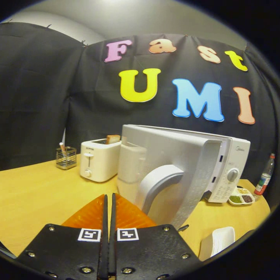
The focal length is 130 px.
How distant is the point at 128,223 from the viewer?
80 mm

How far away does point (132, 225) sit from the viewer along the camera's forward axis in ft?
0.255

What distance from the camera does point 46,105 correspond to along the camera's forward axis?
2.443ft

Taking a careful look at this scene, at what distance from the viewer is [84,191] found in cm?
33.8

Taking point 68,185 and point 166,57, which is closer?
point 68,185

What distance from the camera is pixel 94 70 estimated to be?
0.918 meters

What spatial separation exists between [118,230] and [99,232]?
0.013 m

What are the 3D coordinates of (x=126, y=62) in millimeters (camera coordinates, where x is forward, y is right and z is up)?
(858, -69, 732)

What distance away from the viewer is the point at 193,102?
2.409ft

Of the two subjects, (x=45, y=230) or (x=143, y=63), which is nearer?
(x=45, y=230)

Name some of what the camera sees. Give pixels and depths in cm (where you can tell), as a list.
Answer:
- wooden table (22, 194): 22.1 cm
- white toaster (98, 159): 40.1 cm
- white microwave (228, 155)
- curved handle (156, 184)
- wire basket (65, 158)
- bottle (265, 175)

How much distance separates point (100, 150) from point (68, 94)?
2.797ft

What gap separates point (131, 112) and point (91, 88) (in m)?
0.427

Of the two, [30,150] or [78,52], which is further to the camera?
[78,52]

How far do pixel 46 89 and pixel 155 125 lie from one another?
2.869ft

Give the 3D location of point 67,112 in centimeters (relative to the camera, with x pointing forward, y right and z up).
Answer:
(92.3, -60.0, 28.0)

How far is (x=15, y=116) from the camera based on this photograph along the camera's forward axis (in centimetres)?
53.2

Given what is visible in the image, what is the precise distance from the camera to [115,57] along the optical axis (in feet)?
2.894
